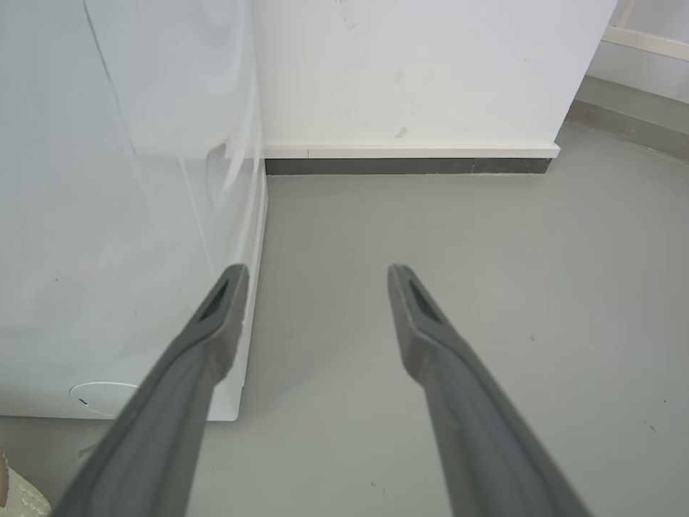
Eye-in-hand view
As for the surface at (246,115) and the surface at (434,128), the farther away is the surface at (434,128).
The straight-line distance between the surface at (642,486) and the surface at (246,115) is 699 millimeters.
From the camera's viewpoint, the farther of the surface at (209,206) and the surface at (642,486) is the surface at (642,486).
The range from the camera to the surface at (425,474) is 427 millimeters.
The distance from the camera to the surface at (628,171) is 957 millimeters.
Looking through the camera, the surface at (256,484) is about 404 millimeters away.
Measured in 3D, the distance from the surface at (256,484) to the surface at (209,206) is 327 millimeters.
